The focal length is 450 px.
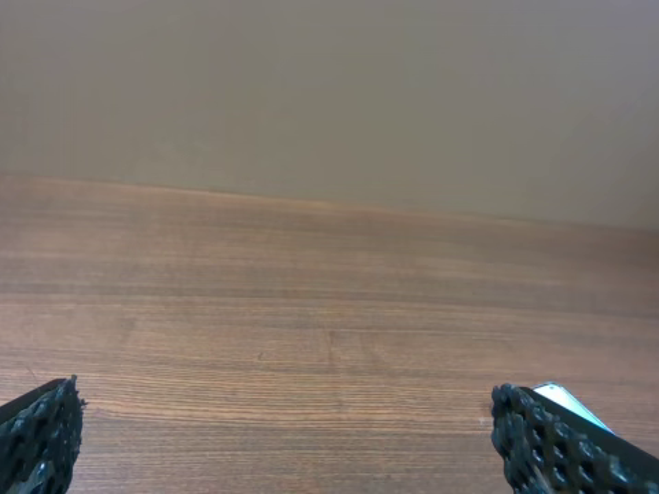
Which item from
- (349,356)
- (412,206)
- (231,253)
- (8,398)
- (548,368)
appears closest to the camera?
(8,398)

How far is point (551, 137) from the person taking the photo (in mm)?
633

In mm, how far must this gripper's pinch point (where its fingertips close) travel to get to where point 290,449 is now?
207

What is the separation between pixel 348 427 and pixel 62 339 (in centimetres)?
22.2

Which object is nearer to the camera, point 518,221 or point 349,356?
point 349,356

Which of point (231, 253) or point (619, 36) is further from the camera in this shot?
point (619, 36)

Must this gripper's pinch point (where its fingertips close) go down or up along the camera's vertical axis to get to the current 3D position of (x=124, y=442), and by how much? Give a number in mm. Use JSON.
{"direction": "down", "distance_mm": 85}

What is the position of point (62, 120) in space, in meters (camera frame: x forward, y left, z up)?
(0.530, 0.333, 0.159)

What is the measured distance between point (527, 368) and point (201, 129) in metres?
0.453

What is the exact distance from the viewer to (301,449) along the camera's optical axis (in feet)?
0.919

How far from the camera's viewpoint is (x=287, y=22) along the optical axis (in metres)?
0.514

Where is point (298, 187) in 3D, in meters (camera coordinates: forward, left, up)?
(0.619, 0.044, 0.083)

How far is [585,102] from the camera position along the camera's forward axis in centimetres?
61.3

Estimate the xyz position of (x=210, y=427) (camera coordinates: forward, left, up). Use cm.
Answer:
(28.2, 7.7, -11.7)

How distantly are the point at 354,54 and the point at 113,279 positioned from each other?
37.8 centimetres

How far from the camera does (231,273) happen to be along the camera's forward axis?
43.8 cm

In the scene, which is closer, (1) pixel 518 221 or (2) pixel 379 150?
(2) pixel 379 150

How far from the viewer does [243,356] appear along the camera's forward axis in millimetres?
343

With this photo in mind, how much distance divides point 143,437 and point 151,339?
0.295 feet

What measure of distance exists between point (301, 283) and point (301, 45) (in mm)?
289

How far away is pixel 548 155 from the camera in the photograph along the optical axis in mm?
645

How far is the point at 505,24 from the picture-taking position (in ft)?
1.800

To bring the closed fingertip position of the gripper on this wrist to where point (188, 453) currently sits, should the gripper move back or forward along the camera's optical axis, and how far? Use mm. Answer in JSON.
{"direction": "forward", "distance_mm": 168}

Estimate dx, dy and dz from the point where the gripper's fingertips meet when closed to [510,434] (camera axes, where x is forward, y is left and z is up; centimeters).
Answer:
(0.3, -4.7, -0.6)

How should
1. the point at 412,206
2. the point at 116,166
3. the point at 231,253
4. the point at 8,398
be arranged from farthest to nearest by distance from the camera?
the point at 412,206, the point at 116,166, the point at 231,253, the point at 8,398

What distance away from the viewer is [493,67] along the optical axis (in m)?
0.574

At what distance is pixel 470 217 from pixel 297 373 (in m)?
0.421
